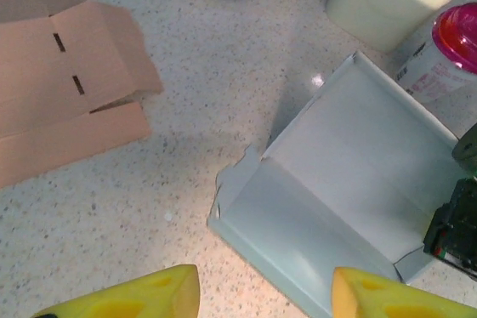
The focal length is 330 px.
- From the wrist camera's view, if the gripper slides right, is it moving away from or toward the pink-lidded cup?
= toward
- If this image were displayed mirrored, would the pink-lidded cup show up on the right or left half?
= left
